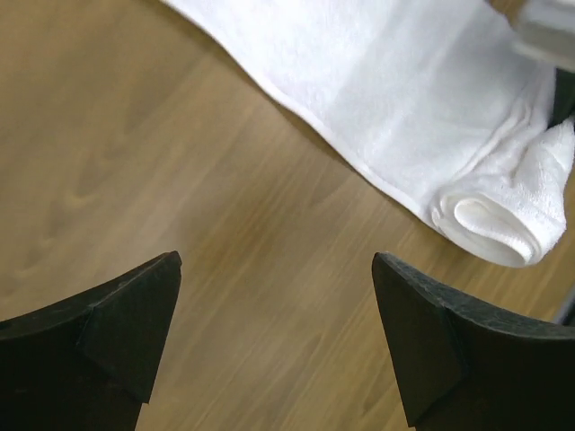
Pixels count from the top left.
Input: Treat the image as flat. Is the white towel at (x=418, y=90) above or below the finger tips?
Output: Above.
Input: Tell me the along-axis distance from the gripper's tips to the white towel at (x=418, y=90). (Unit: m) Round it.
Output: Approx. 0.19 m.
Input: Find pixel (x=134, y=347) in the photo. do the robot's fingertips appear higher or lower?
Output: Higher.
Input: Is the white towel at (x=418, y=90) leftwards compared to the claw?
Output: No.
